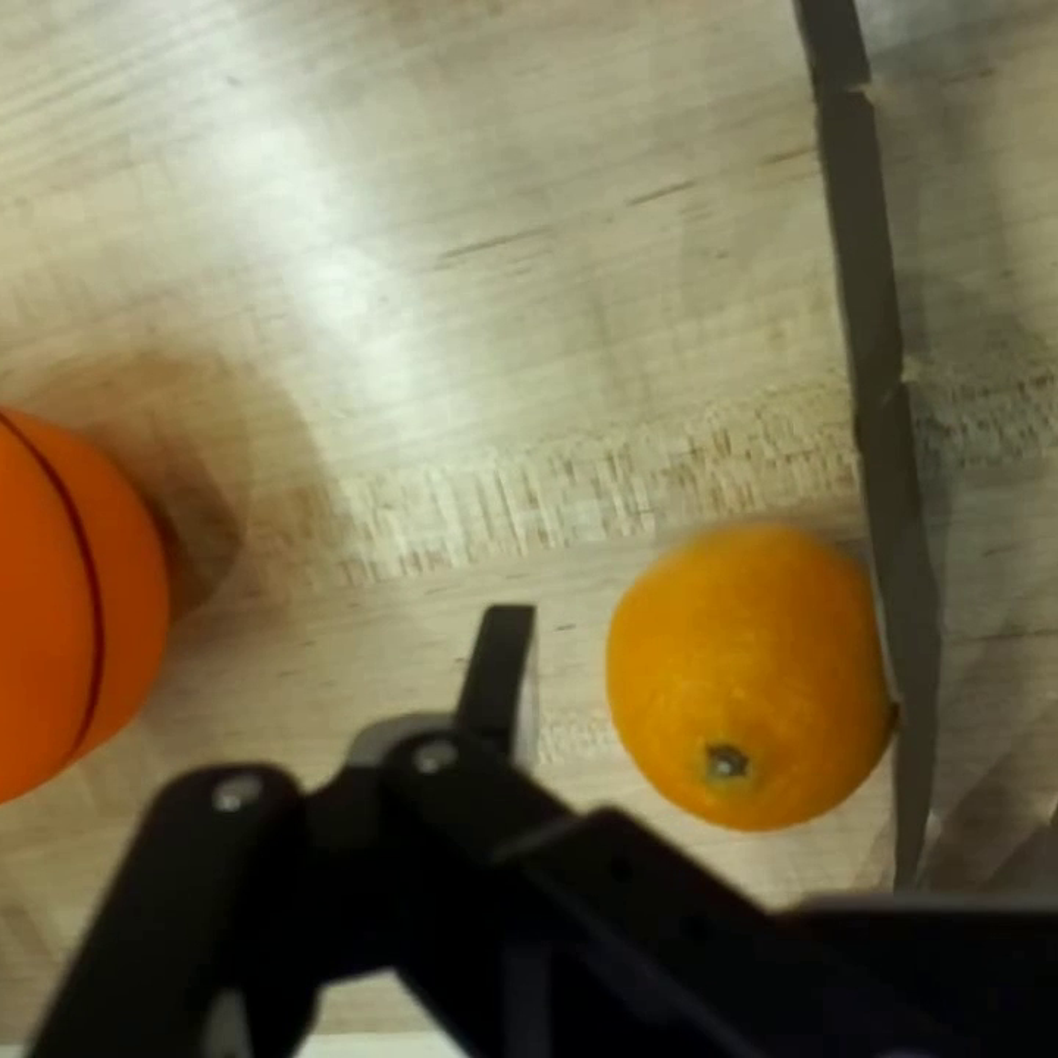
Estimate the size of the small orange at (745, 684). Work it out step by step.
Physical size ≈ 5.4 cm
Edges: (720, 529), (770, 828)
Size in the image = √((770 - 720)² + (828 - 529)²) = 303 px
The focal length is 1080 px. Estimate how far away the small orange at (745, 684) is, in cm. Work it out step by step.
Depth = focal length · physical size / size in the image = 1080 · 5.4 / 303 = 19.2 cm
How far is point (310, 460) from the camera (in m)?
0.248
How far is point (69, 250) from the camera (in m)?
0.245
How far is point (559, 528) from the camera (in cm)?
23.8
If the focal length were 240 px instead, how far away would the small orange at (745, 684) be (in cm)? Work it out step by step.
Depth = focal length · physical size / size in the image = 240 · 5.4 / 303 = 4.3 cm
